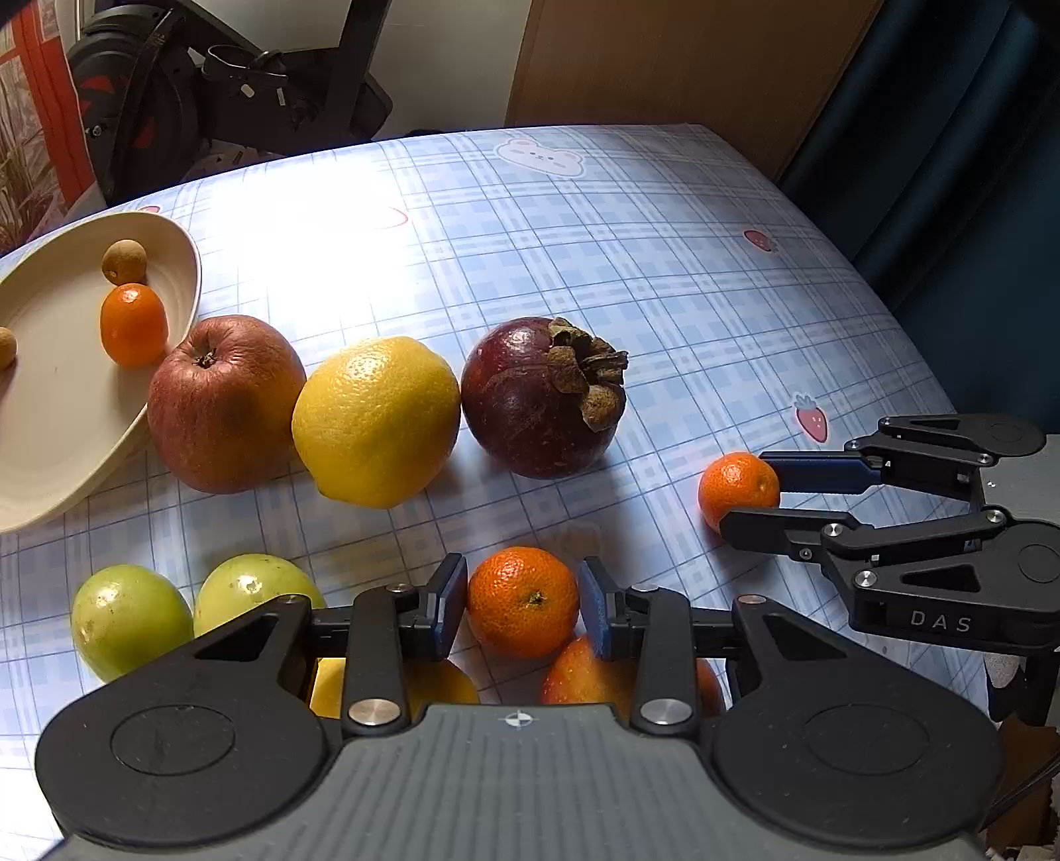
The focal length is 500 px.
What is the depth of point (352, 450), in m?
0.142
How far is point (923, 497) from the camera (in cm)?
24.2
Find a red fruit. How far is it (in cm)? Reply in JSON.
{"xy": [590, 676], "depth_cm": 11.9}
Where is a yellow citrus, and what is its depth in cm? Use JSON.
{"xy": [378, 421], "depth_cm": 14.3}
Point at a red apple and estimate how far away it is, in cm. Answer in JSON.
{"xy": [222, 405], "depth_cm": 13.5}
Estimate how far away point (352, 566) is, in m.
0.171
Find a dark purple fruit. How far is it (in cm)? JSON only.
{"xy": [540, 398], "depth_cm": 15.7}
